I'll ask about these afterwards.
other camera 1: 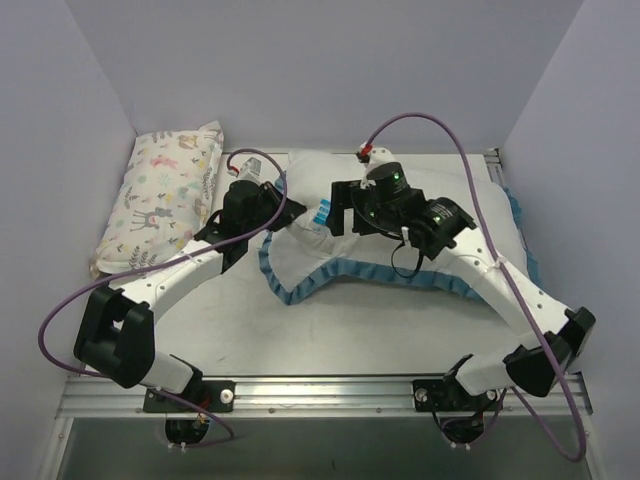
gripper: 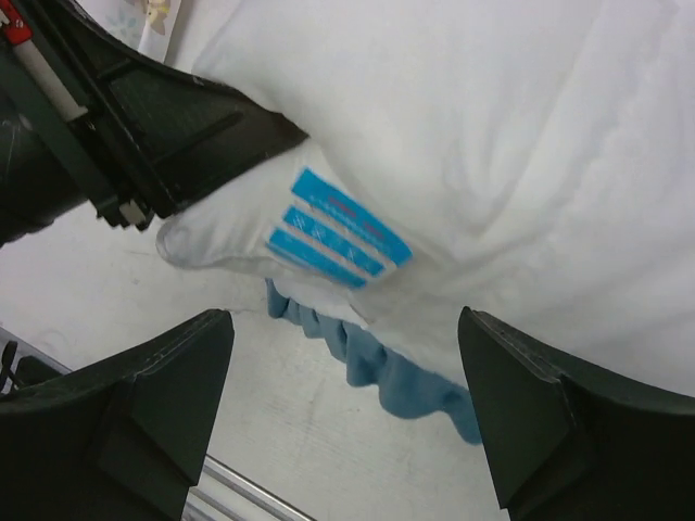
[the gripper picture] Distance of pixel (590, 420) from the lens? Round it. 7 centimeters
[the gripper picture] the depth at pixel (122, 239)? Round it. 50 centimeters
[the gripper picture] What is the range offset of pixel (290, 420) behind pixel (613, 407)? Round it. 37 centimeters
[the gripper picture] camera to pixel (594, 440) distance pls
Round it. 7 centimeters
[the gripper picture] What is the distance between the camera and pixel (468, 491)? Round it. 38 centimeters
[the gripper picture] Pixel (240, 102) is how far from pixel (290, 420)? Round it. 33 centimeters
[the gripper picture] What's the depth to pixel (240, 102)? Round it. 20 centimeters
